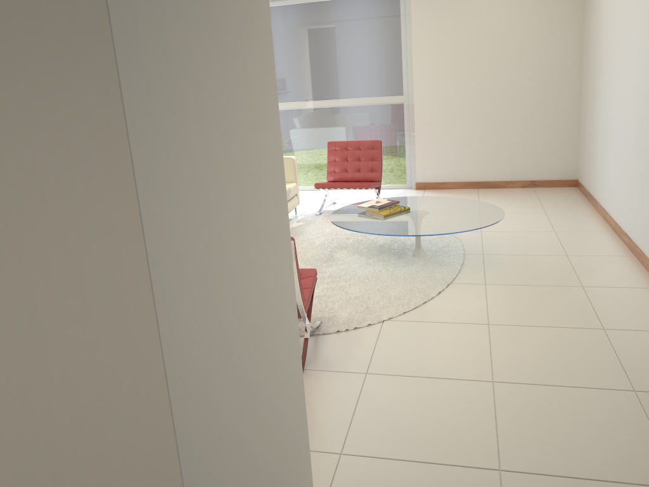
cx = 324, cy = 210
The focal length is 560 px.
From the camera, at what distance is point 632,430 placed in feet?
8.50

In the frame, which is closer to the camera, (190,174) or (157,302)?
(157,302)

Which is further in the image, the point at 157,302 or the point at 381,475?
the point at 381,475

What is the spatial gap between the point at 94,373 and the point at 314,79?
6978mm

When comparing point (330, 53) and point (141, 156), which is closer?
point (141, 156)

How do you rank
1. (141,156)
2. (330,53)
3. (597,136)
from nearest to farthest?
(141,156) → (597,136) → (330,53)

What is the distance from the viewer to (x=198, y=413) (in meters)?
1.20

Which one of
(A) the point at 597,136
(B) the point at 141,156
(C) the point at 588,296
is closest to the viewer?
(B) the point at 141,156

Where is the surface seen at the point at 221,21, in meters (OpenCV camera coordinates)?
(-0.24, -0.45, 1.33)

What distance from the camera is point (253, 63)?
1533mm

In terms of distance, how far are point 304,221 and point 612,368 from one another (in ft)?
12.9

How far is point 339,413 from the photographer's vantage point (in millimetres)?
2880

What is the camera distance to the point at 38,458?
4.00ft

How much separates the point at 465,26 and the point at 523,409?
214 inches

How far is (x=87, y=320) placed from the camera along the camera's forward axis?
109 cm

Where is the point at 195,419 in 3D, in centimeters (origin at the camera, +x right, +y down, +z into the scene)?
(-27, 44, 119)

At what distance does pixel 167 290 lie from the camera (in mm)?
1083

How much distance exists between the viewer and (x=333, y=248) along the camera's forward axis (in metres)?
5.47

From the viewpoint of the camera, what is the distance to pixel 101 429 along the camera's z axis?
1.15m

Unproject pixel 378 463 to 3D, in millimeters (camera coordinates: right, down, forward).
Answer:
(242, 1128, 2503)

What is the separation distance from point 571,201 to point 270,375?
5.79m

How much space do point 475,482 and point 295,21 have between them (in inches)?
257

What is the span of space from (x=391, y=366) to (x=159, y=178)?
254 cm
